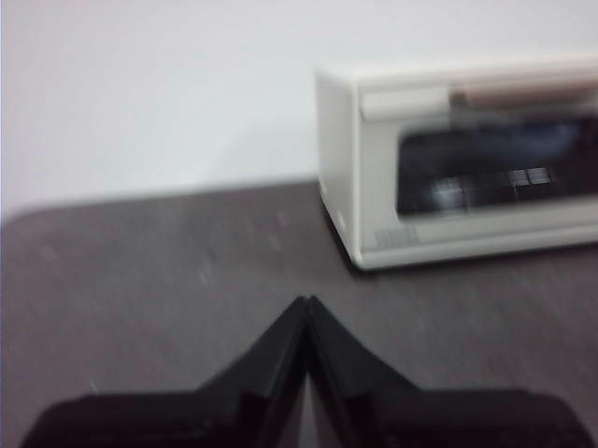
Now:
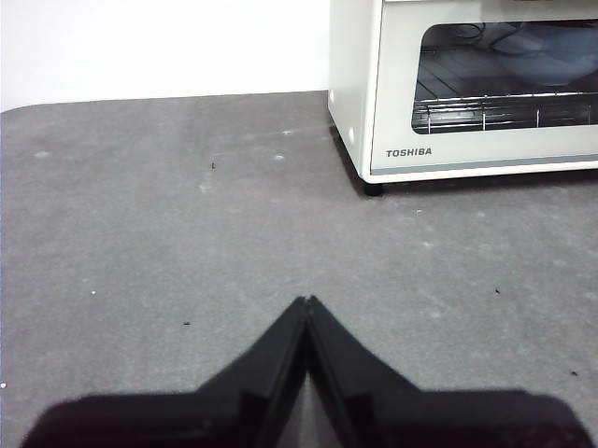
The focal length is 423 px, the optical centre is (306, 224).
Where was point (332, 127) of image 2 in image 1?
[324, 212]
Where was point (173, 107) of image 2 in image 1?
[174, 201]
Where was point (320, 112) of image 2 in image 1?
[313, 200]
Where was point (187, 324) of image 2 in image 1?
hidden
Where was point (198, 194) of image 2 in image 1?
[197, 282]
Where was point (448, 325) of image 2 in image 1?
hidden
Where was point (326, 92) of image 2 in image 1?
[318, 181]
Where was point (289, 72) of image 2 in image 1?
[282, 164]
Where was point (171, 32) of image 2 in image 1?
[174, 134]
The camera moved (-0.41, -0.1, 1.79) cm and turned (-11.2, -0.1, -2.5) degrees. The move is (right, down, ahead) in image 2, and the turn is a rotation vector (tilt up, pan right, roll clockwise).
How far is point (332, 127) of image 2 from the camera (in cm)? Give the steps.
Match in image 1: (324, 212)
Lens distortion: small
Corrected for the turn = (324, 212) rotated by (11.2, 0.1, 2.5) degrees = (328, 129)
Disparity in x = 328 - 332 = -4 px, too small to triangulate
Depth by eye ≈ 57.3 cm
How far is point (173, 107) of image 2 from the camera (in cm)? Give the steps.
Match in image 1: (174, 201)
Lens distortion: small
Corrected for the turn = (174, 201) rotated by (11.2, 0.1, 2.5) degrees = (174, 110)
Disparity in y = 110 - 107 = 3 px, too small to triangulate
Depth by eye ≈ 65.2 cm
